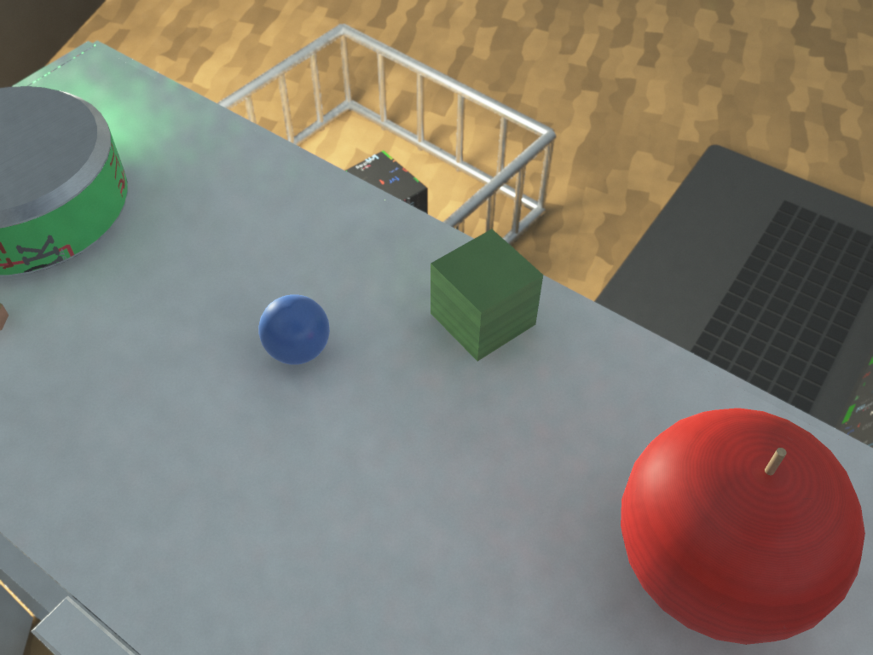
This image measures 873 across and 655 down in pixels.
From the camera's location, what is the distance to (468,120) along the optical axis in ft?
3.329

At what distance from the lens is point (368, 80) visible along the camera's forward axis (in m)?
1.059

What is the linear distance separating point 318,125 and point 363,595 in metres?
0.784

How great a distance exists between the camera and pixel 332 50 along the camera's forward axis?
3.594 feet

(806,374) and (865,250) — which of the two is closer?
(806,374)

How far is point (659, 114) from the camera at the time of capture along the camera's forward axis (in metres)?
1.024

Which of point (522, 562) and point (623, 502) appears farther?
point (522, 562)

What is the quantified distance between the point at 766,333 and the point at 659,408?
538mm

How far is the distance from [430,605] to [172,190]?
0.218m

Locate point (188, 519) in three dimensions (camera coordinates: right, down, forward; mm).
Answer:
(-82, 64, 293)

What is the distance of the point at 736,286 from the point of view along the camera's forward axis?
2.773 feet

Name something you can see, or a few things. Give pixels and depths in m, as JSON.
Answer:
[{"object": "cube", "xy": [484, 293], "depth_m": 0.316}, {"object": "laptop", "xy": [762, 285], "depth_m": 0.847}]

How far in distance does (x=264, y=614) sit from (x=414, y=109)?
827mm

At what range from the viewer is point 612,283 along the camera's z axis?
0.848 meters

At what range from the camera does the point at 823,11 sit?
45.56 inches

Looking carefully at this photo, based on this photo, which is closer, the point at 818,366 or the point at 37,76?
the point at 37,76

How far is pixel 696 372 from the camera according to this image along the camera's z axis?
33.1cm

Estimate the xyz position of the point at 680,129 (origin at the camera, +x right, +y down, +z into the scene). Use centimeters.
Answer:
(27.8, -22.6, 100.8)
